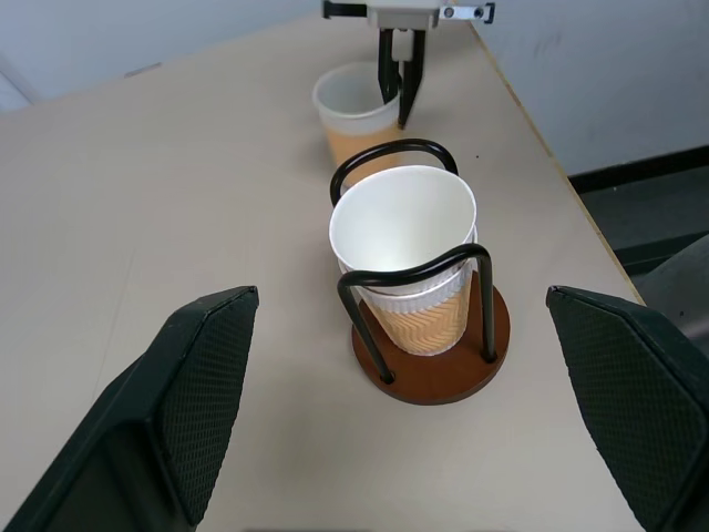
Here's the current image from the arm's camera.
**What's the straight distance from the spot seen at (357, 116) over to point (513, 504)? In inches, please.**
The distance from the spot seen at (357, 116) to point (513, 504) is 10.3 inches.

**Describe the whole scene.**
A pale tabletop holds a stand with a brown base and black bars, with white and tan paper cups nested inside it. Behind it, another white and tan cup sits beneath a second gripper with slim black fingers. Two dark gripper fingers reach in from the left and right sides of the view.

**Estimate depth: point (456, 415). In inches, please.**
Relative to the camera, point (456, 415) sits at a depth of 10.1 inches.

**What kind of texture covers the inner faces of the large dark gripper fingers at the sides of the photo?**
They have a fine, grid-like bumpy texture.

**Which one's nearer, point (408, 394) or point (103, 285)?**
Of point (408, 394) and point (103, 285), the shallower in depth is point (408, 394).

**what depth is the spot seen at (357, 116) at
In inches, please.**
In camera coordinates, the spot seen at (357, 116) has a depth of 12.4 inches.

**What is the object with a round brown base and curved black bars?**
It is a holder with paper cups in it.

